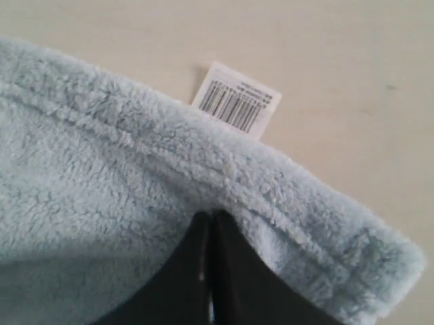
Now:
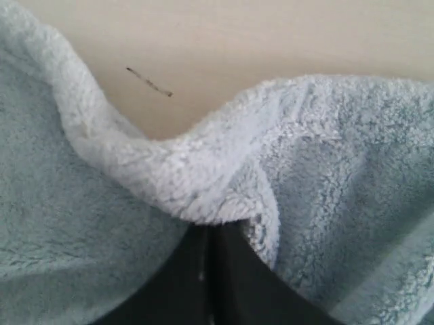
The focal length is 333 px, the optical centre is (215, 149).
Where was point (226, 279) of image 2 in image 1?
on the gripper
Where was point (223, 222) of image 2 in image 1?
moved
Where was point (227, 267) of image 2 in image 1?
on the gripper
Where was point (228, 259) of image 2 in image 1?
on the gripper
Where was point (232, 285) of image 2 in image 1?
on the gripper
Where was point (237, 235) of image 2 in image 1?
on the gripper
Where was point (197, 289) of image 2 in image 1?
on the gripper
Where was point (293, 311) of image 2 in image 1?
on the gripper
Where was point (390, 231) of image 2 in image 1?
out of view
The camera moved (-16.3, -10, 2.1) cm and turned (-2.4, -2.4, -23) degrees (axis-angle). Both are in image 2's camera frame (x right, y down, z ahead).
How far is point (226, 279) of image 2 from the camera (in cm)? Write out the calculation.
Same point in image 1: it moves with the camera, so can't triangulate
Depth ≈ 8.0 cm
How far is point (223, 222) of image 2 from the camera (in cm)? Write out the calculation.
Same point in image 1: it moved, so can't triangulate
Depth ≈ 10.5 cm
